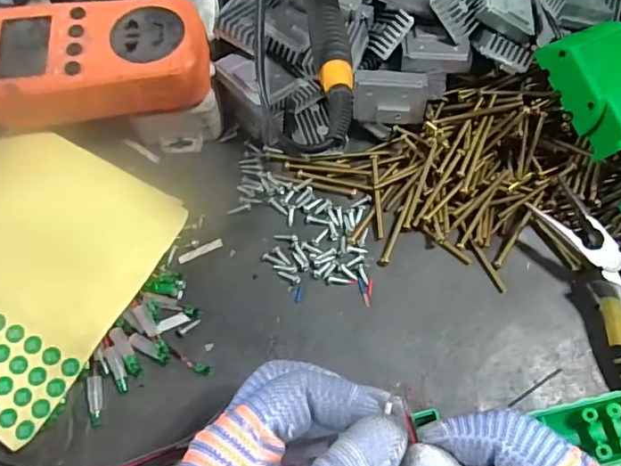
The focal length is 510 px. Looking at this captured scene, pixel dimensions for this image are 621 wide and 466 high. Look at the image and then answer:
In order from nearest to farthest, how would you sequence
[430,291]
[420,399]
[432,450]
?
[432,450], [420,399], [430,291]

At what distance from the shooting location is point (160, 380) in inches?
11.61

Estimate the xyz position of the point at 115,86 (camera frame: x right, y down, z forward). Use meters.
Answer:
(-0.110, -0.083, 0.309)

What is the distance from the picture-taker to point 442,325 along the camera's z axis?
0.298 metres

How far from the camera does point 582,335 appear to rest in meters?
0.288

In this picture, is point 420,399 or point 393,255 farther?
point 393,255

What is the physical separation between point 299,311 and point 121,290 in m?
0.101

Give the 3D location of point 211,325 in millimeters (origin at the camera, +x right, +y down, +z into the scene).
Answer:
(-56, 54, 307)

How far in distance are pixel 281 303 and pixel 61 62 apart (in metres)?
0.184

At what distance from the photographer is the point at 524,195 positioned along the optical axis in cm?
31.6

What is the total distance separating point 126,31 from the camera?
0.315 metres

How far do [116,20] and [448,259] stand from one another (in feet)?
0.805

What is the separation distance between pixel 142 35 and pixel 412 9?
172mm

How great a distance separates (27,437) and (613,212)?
0.352m

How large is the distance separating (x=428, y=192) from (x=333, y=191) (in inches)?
2.41

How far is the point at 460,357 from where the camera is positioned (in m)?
0.289

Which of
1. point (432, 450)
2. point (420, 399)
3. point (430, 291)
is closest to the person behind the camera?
point (432, 450)

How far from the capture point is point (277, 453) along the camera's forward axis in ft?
0.625

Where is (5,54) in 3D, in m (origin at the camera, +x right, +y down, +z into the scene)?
(-0.171, -0.101, 0.314)

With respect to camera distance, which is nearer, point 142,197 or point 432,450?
point 432,450

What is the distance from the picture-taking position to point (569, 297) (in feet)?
0.990

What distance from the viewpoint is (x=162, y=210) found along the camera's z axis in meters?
0.318
